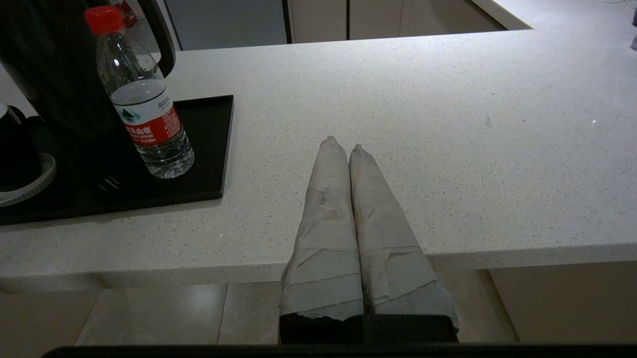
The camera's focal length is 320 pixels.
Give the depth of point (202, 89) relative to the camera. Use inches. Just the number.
24.8

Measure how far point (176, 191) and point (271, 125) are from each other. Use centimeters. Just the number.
18.4

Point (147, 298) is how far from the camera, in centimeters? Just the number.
123.1

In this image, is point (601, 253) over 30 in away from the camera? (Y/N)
N

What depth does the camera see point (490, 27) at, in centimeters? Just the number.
100.4

